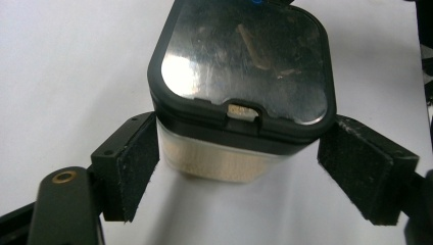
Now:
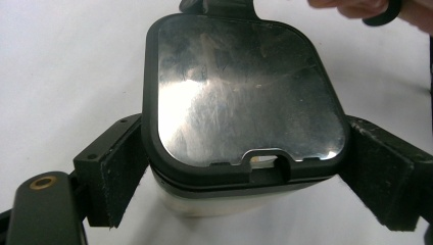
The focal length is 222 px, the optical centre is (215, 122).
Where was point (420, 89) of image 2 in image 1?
[412, 58]
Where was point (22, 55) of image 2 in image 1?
[24, 64]
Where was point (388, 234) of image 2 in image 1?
hidden
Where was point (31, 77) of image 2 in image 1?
[37, 85]
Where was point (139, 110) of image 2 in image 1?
[149, 109]
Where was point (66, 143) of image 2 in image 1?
[85, 146]
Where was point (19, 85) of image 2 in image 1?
[27, 94]
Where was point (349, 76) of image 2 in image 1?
[345, 52]
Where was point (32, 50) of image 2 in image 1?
[32, 58]
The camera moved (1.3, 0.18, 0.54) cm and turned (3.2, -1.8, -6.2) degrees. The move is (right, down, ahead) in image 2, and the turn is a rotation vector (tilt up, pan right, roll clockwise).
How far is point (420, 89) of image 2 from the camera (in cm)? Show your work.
Match in image 1: (412, 58)
Lens distortion: small
Corrected for the turn = (412, 58) rotated by (-3.2, 1.8, 6.2) degrees = (428, 92)
Shift in x = 428 - 420 = 8 px, too small to triangulate
Depth by eye ~ 22.8 cm
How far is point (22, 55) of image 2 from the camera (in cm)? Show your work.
Match in image 1: (24, 64)
Lens distortion: small
Corrected for the turn = (24, 64) rotated by (-3.2, 1.8, 6.2) degrees = (45, 59)
Shift in x = 45 - 22 = 23 px
Pixels from centre = 45 - 215 = -170 px
Depth = (focal length * move right - pixels from centre * move ahead) / shift = (222 * 1.3 - (-170) * 0.54) / 23 = (288.6 - (-91.8)) / 23 = 380.4 / 23 = 16.5 cm
